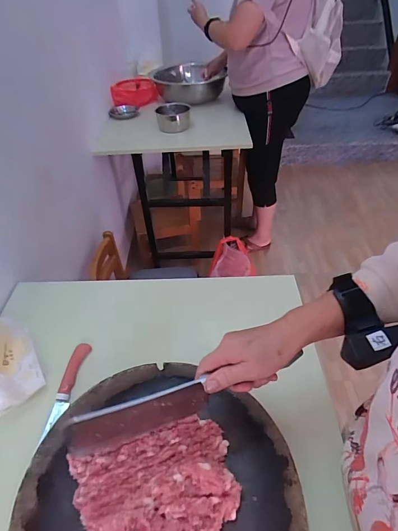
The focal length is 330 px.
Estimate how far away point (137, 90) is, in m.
1.40
